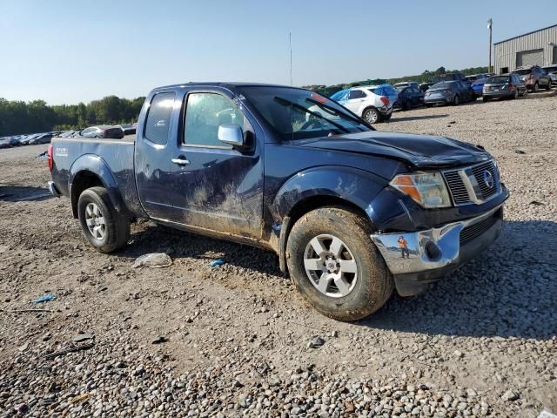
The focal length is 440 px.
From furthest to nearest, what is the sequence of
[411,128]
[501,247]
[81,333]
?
[411,128] → [501,247] → [81,333]

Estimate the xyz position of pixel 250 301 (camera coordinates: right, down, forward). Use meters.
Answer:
(-0.25, 0.81, 3.90)

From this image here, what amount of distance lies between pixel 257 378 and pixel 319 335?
63cm

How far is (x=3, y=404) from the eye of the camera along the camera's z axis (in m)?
2.77

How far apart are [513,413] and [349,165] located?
1.81 metres

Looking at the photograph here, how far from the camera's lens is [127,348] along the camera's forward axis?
3.31 metres

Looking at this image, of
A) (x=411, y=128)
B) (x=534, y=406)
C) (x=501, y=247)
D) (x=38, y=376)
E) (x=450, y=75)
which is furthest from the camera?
(x=450, y=75)

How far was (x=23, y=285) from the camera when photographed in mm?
4738

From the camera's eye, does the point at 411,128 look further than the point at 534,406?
Yes

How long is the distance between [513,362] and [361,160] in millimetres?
1618

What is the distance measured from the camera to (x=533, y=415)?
2.29 m

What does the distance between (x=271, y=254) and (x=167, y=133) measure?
172 centimetres

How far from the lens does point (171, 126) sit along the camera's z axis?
4457 mm

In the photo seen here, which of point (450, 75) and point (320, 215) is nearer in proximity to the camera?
point (320, 215)

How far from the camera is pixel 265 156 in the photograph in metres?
3.70

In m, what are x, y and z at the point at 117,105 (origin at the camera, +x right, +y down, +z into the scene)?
(-28.03, -17.91, 77.25)

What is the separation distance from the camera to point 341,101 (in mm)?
20938

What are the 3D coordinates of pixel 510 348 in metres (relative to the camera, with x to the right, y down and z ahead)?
(1.49, 0.90, 2.87)

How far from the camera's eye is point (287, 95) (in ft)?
14.6

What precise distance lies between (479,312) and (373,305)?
83cm

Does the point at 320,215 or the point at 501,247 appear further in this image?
the point at 501,247

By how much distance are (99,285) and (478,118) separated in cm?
1639

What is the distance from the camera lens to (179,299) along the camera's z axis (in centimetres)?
407
